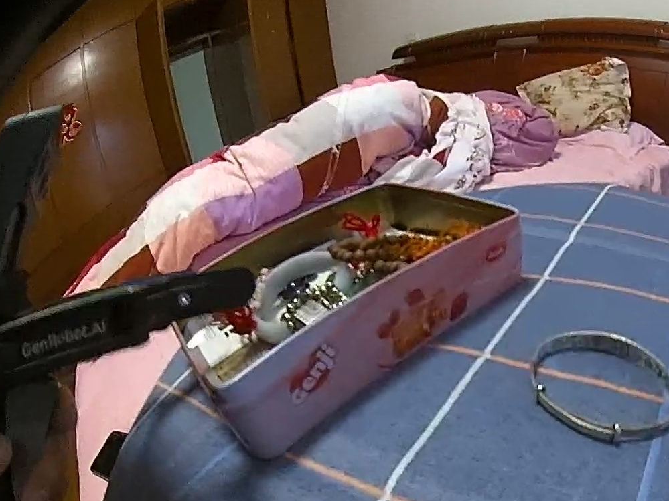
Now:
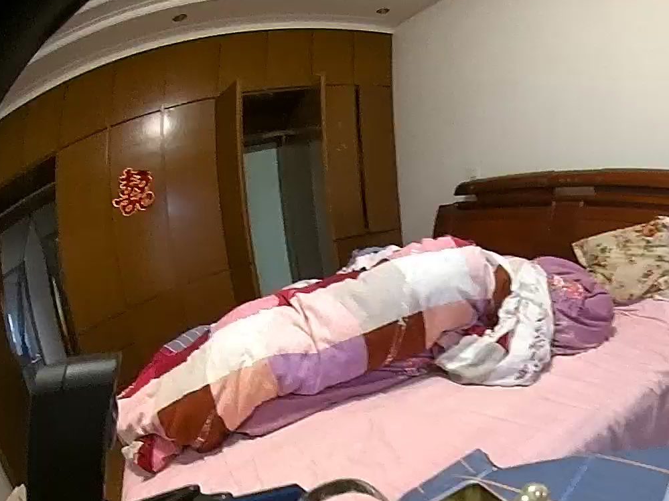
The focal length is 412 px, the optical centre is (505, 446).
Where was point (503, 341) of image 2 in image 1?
[440, 157]
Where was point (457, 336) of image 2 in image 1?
[393, 160]
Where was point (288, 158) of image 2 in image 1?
[217, 60]
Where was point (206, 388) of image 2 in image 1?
[145, 249]
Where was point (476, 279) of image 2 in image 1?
[411, 107]
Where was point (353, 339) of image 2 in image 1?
[287, 171]
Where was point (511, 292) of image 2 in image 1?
[447, 118]
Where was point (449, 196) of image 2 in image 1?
[386, 61]
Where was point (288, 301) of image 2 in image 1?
[222, 156]
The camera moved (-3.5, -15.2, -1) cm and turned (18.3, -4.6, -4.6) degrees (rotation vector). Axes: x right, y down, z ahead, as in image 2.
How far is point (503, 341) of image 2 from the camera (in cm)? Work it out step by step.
In image 1: (440, 157)
Lens distortion: too large to triangulate
Estimated depth ≈ 99.3 cm
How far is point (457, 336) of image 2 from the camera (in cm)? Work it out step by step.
In image 1: (393, 160)
Lens distortion: too large to triangulate
Estimated depth ≈ 102.1 cm
